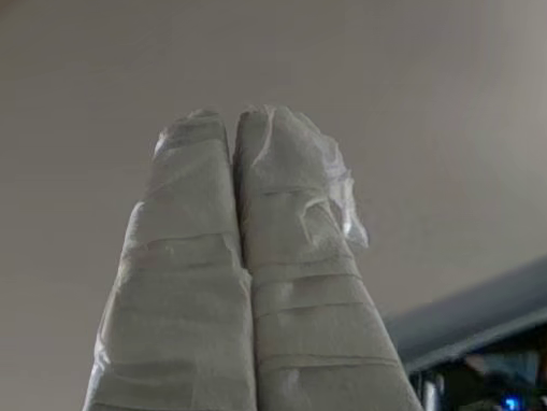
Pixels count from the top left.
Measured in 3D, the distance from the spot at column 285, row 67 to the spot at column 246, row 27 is 4 cm.
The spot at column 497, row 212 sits 62 cm from the camera.
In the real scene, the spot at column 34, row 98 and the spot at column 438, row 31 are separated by 32 cm, point to point.
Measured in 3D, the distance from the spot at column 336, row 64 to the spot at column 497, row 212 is 19 cm.
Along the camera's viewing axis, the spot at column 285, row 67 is 54 cm out.
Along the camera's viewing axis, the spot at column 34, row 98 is 49 cm out.
